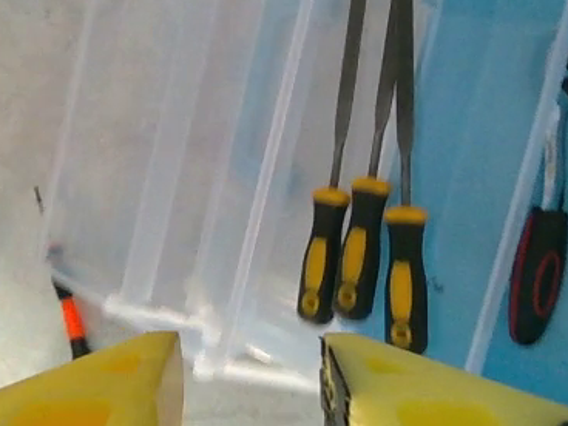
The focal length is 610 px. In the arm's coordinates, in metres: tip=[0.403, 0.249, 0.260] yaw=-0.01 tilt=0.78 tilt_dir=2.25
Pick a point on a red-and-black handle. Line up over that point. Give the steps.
Red-and-black handle: at (542, 255)
Spot straight below the gripper: (513, 251)
Error right in the image ≈ 0.014 m
Error up in the image ≈ 0.000 m
Image right, in the arm's axes = (cos(yaw), sin(yaw)) = (cos(-0.01), sin(-0.01)) = (1.000, -0.010)
Image up, in the arm's axes = (-sin(yaw), cos(yaw)) = (0.010, 1.000)
Move = error right × image right + error up × image up = 0.014 × (1.000, -0.010) + 0.000 × (0.010, 1.000) = (0.014, 0.000) m
New position = tip + move = (0.403, 0.249) + (0.014, 0.000) = (0.417, 0.249) m
Length of the move = √(0.014² + 0.000²) = 0.014 m
Lined up already (within 0.02 m)? 0.014 < 0.02, so yes
